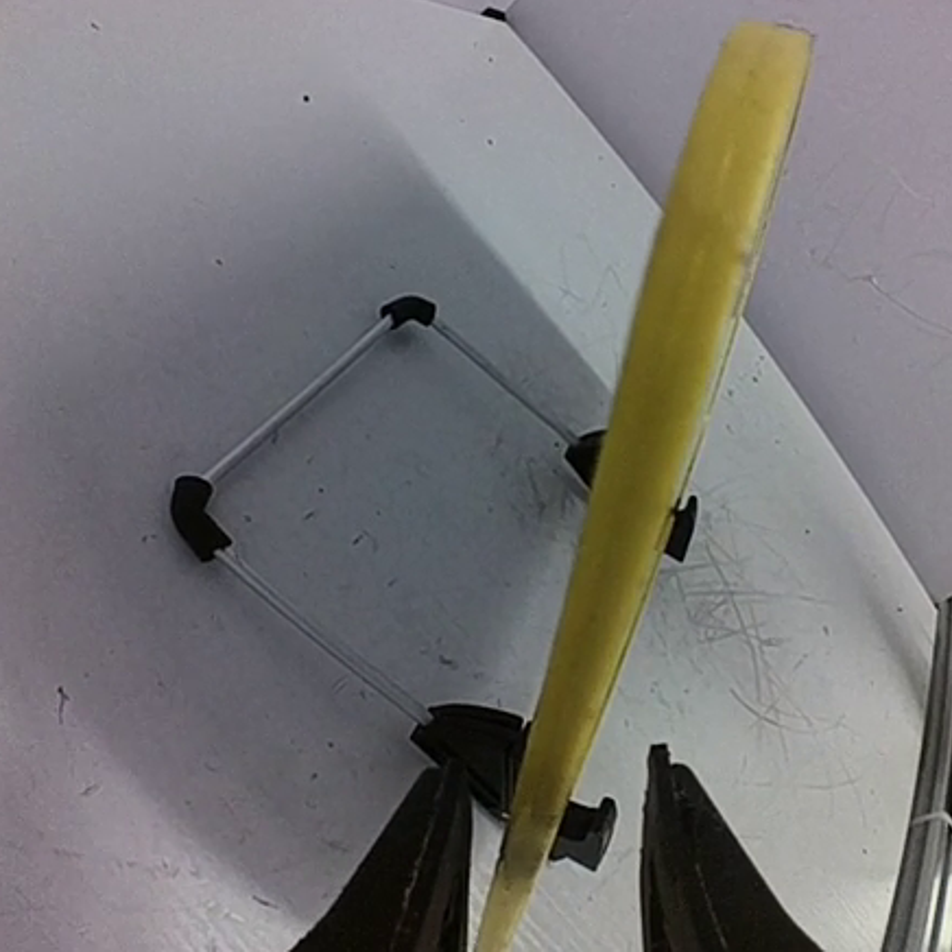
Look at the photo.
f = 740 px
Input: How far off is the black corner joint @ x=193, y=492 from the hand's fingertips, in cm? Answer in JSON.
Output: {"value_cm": 15.1}
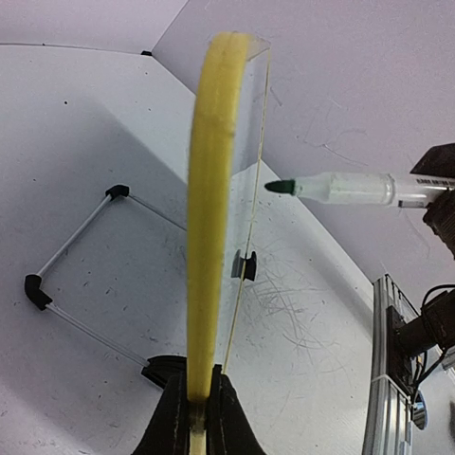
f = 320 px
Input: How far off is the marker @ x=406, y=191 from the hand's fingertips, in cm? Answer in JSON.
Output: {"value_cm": 8.4}
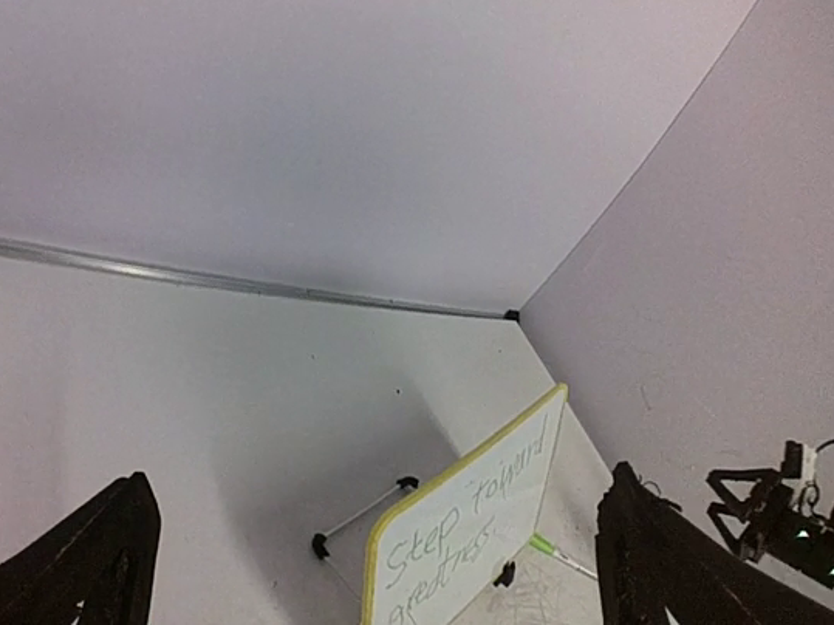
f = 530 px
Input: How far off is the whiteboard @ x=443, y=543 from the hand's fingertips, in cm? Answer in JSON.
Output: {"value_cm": 31.6}
